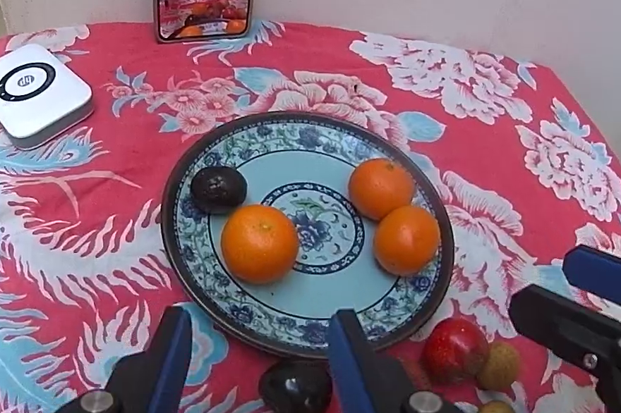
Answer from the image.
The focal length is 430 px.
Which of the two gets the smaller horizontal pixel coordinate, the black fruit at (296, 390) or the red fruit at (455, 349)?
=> the black fruit
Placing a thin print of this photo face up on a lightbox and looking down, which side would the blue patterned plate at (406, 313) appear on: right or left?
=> right
